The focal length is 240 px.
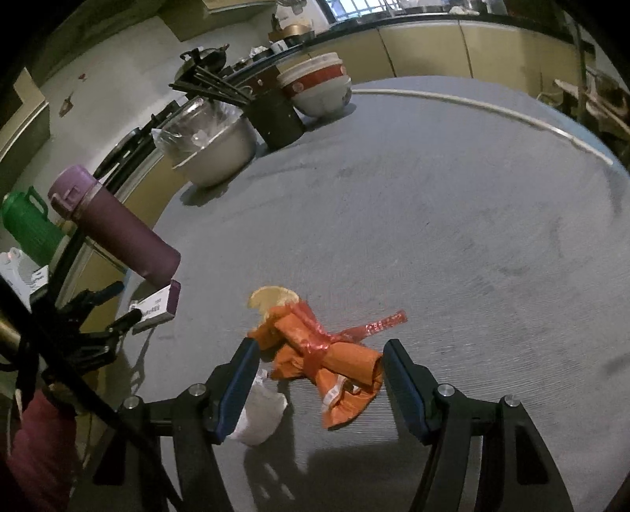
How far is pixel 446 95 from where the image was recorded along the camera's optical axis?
26.2cm

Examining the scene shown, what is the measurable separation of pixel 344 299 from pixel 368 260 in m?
0.03

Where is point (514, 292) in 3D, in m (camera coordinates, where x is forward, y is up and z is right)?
(0.115, -0.009, 0.123)

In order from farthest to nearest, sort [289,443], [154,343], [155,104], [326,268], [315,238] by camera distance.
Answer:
[155,104] > [154,343] > [315,238] > [326,268] > [289,443]

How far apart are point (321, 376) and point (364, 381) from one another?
25 mm

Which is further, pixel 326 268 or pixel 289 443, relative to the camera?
pixel 326 268

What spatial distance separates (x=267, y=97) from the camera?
0.29m

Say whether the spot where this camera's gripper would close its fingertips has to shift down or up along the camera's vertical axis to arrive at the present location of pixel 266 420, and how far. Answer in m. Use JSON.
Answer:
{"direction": "down", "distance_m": 0.049}

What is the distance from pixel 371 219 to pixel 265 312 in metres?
0.11

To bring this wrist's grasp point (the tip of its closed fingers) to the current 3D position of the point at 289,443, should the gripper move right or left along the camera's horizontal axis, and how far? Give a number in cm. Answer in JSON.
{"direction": "left", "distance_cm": 1.9}

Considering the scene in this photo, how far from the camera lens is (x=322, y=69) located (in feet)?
0.86

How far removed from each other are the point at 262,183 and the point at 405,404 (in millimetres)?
312

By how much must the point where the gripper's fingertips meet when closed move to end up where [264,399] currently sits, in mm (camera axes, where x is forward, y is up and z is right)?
(-2, -34, -33)

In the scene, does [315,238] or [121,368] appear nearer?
[315,238]

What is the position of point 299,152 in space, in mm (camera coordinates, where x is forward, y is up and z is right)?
(317, 182, -26)

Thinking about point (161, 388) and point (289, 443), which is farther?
point (161, 388)

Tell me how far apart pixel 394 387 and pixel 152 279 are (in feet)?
1.08

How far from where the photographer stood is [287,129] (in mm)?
337

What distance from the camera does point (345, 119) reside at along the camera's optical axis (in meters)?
0.33

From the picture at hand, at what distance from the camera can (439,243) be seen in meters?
0.16

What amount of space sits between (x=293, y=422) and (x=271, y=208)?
0.22 m

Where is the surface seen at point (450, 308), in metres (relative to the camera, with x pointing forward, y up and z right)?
(0.131, -0.019, 0.081)

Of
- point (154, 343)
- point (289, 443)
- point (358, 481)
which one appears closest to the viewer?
point (358, 481)

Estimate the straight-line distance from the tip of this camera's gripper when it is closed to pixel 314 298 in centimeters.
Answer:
5.3

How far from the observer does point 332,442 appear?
119mm

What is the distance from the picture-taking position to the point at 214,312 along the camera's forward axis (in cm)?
21.7

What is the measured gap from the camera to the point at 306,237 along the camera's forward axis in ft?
0.71
